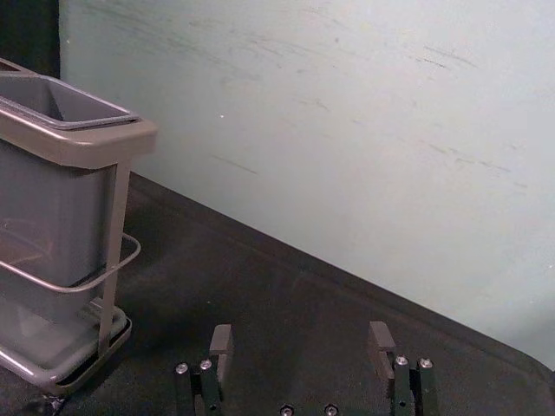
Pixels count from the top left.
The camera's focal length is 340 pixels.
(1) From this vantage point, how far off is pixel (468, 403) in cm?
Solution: Looks like 31.6 centimeters.
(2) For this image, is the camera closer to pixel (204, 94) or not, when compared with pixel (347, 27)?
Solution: No
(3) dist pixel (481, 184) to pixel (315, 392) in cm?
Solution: 52.0 centimeters or so.
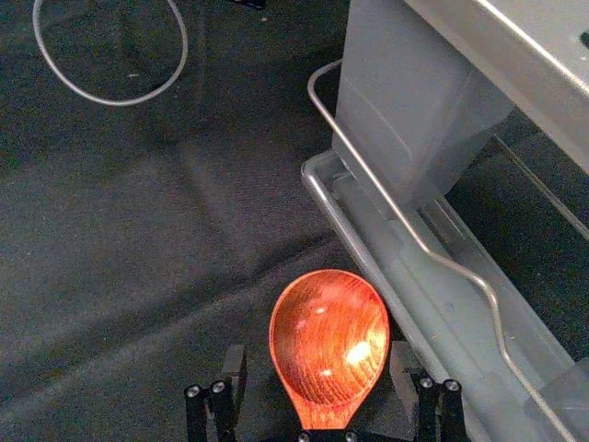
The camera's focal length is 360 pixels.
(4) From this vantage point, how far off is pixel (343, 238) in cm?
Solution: Looks like 21.4 centimeters.
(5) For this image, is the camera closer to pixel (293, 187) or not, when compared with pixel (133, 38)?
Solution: Yes
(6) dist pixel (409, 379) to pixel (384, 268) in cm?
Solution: 7.8 centimeters or so.
